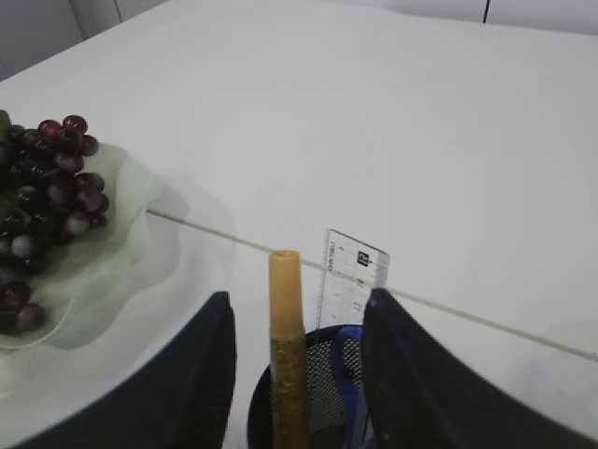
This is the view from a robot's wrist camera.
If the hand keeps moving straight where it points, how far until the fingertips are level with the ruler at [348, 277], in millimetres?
59

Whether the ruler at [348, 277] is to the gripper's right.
yep

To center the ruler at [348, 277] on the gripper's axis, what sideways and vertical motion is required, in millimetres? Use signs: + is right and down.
(23, 31)

